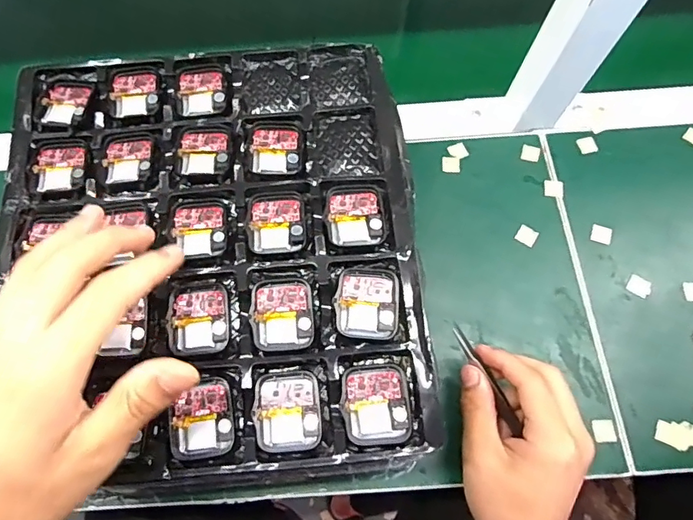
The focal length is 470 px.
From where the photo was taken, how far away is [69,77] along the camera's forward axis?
340mm

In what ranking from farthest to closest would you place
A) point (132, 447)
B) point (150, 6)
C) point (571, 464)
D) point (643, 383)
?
1. point (150, 6)
2. point (643, 383)
3. point (571, 464)
4. point (132, 447)

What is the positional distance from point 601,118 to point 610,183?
0.226 ft

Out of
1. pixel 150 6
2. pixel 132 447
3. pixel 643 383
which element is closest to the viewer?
pixel 132 447

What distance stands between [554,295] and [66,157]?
1.303ft

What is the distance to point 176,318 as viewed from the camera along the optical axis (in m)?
0.281

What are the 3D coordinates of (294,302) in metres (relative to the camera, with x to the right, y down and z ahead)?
(-0.032, 0.026, 0.287)

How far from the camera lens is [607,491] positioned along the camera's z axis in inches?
41.19

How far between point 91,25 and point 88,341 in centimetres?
123.3

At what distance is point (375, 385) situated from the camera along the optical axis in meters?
0.274

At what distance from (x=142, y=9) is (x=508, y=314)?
118.8 centimetres

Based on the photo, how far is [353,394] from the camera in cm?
27.3

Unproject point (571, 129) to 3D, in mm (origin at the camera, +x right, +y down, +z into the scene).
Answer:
(214, -126, 469)

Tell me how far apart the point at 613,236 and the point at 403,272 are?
24.7cm

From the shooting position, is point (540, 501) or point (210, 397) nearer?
point (210, 397)

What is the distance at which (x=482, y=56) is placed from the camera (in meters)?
0.514

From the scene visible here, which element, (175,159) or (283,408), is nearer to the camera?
(283,408)

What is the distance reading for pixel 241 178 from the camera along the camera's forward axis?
1.019ft

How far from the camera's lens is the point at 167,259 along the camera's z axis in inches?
8.99

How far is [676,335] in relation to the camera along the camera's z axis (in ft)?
1.340

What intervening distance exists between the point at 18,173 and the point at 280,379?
22.6 cm

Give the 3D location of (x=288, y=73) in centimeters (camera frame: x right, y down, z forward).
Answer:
(-4.4, -14.0, 35.2)

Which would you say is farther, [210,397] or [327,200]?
[327,200]
